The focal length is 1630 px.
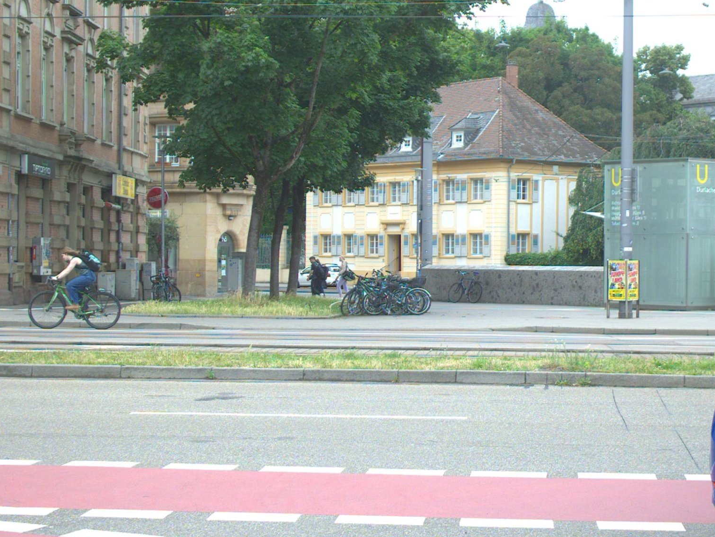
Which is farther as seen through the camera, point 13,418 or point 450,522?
point 13,418

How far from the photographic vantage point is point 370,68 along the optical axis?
3874cm

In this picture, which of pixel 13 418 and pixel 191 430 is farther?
pixel 13 418

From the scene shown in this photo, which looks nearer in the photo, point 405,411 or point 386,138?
point 405,411

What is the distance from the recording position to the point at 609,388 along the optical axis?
16587 millimetres

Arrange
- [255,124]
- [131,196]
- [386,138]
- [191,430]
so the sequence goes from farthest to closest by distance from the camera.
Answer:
[131,196] → [386,138] → [255,124] → [191,430]

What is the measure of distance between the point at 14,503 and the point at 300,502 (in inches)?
66.1

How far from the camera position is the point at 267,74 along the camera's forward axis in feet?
115

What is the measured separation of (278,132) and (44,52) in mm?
9032

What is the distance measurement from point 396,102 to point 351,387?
32.5m

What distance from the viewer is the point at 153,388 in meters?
16.5

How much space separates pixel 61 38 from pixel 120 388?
1222 inches

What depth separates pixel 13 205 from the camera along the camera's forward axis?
4071cm

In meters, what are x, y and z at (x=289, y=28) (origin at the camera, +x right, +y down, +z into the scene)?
(-1.55, -5.37, 36.76)

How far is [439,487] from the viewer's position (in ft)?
33.7

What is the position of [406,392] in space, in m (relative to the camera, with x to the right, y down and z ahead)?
(0.49, 1.21, 16.09)

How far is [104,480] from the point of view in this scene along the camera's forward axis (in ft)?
34.4

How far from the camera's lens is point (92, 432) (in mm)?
13005

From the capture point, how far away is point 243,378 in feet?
56.7

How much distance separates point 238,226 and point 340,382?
177 ft

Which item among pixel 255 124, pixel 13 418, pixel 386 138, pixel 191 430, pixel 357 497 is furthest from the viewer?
pixel 386 138

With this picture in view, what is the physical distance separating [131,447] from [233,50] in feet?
78.3

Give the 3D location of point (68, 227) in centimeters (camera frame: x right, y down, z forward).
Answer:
(-830, -118, 4684)
